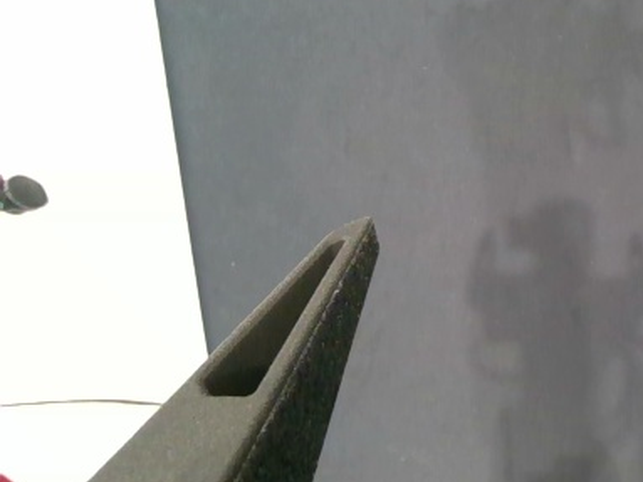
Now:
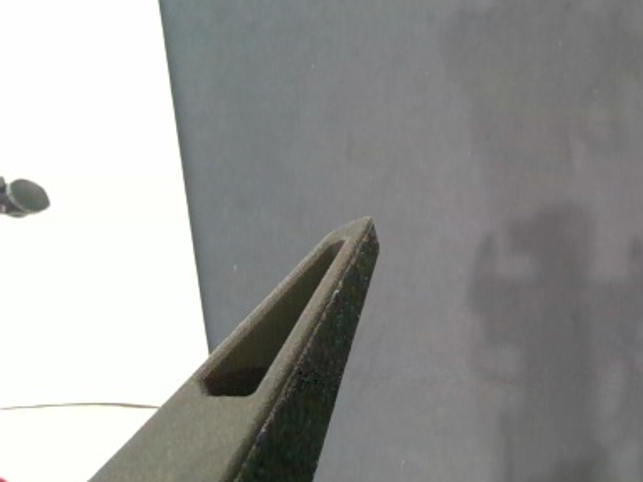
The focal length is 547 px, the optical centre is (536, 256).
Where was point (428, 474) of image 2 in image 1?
[428, 471]
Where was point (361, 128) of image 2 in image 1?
[359, 124]
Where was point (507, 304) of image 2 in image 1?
[507, 301]
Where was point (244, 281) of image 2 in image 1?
[242, 278]
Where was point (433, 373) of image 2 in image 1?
[433, 370]
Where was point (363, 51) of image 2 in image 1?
[361, 46]
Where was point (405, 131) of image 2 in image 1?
[403, 127]
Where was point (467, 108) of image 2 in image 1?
[466, 103]
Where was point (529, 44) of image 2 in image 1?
[528, 38]
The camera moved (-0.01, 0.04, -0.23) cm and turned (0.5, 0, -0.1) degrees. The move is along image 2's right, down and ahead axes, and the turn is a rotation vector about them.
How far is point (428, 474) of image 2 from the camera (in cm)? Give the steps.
Match in image 1: (428, 471)
Lens distortion: small
With the camera's turn undone = (428, 471) rotated by (-0.5, 0, 0.1) degrees = (427, 476)
Disparity in y = 476 - 474 = 2 px, too small to triangulate
Estimated depth ≈ 42.1 cm
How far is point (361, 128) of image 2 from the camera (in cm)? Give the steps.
Match in image 1: (359, 124)
Lens distortion: small
With the camera's turn undone = (359, 124) rotated by (-0.5, 0, 0.1) degrees = (360, 129)
Disparity in x = 360 - 361 = -1 px, too small to triangulate
Estimated depth ≈ 39.2 cm
